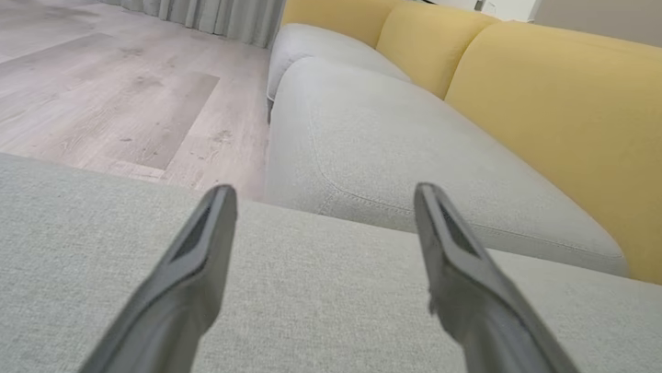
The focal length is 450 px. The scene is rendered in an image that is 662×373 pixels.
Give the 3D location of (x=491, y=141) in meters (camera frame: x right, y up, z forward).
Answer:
(0.388, 0.110, 1.095)

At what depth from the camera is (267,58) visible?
3.134 metres

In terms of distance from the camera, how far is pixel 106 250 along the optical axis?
0.952 ft

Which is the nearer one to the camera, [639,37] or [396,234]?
[396,234]

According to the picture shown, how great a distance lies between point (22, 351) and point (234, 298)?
11.3cm

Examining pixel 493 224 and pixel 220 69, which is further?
pixel 220 69

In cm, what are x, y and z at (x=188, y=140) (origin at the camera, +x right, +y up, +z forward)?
(-46.0, 15.0, 144.2)

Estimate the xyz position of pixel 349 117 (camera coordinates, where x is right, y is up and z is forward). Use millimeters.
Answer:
(36, 135, 873)

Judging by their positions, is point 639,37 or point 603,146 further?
point 639,37

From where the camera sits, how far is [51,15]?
241.1 cm

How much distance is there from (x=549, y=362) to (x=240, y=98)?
6.792 feet

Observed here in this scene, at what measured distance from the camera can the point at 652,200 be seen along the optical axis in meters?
0.769

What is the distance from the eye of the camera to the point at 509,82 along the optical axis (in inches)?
50.77

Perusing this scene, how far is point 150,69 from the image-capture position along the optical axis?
2032 millimetres

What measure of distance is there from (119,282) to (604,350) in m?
0.350

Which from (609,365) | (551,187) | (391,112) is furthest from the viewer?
(391,112)

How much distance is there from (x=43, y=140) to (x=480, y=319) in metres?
1.338

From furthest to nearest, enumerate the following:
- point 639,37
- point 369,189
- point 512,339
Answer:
point 639,37 → point 369,189 → point 512,339

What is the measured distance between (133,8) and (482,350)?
12.549 ft

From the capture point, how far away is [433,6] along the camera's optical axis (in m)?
2.135

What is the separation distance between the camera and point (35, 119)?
1243 mm

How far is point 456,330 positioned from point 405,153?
2.207 feet

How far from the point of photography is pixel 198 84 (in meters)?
2.038
